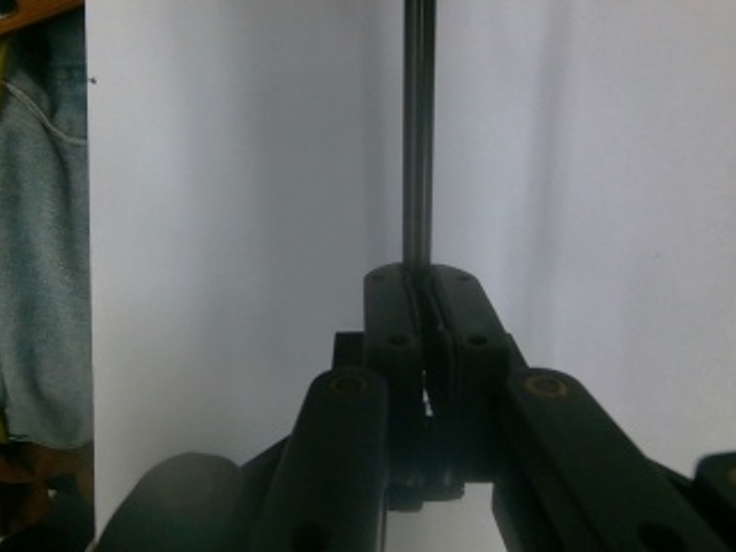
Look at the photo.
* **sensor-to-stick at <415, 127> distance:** 99 millimetres
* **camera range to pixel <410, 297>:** 97 millimetres
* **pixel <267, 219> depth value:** 160 millimetres
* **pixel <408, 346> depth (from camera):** 80 millimetres
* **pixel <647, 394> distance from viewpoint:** 150 millimetres
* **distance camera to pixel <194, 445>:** 172 millimetres
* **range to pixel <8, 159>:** 219 millimetres
